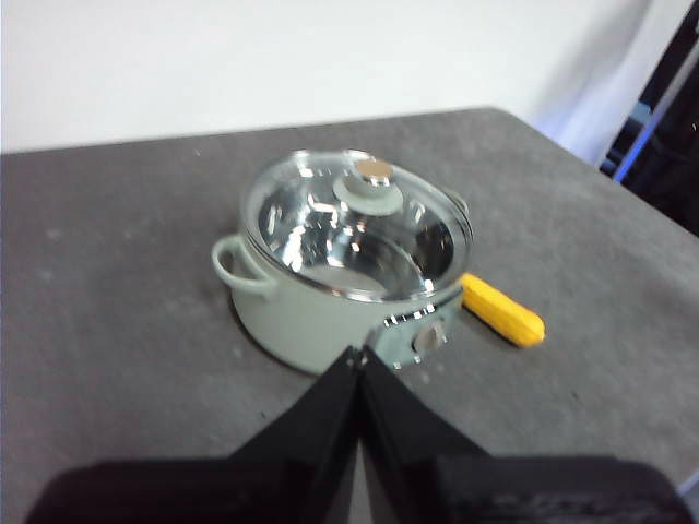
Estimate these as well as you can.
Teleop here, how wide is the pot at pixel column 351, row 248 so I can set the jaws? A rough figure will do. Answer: 223 mm
